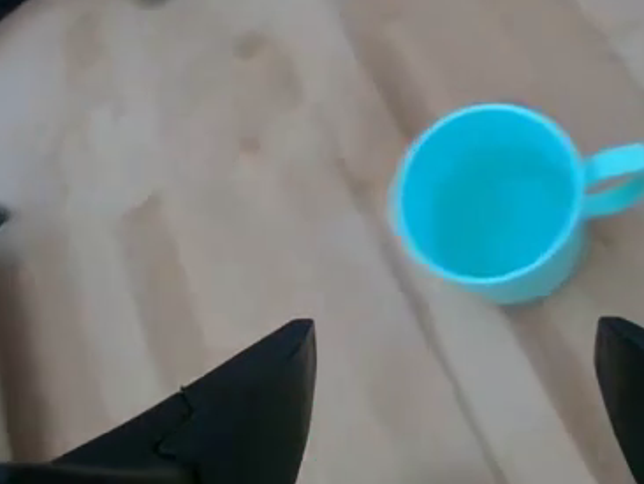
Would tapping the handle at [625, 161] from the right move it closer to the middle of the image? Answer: yes
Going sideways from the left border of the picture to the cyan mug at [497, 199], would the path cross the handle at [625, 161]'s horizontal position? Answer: no
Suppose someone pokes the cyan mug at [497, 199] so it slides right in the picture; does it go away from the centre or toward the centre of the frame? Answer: away from the centre
